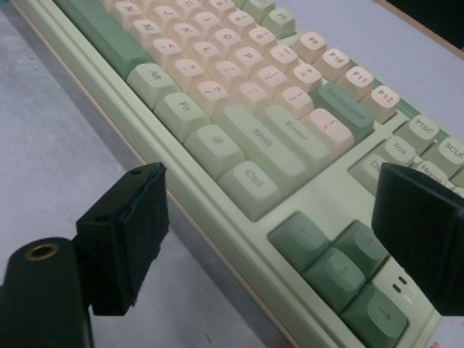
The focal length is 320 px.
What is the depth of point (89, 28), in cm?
16.3
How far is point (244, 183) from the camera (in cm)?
12.6
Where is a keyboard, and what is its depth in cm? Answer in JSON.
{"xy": [232, 97], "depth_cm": 15.9}
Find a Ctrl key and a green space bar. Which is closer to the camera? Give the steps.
Ctrl key: pixel (245, 183), depth ≈ 12.6 cm
Green space bar: pixel (116, 47), depth ≈ 15.5 cm
Comparison: 12.6 < 15.5
Closer: Ctrl key
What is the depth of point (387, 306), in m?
0.111
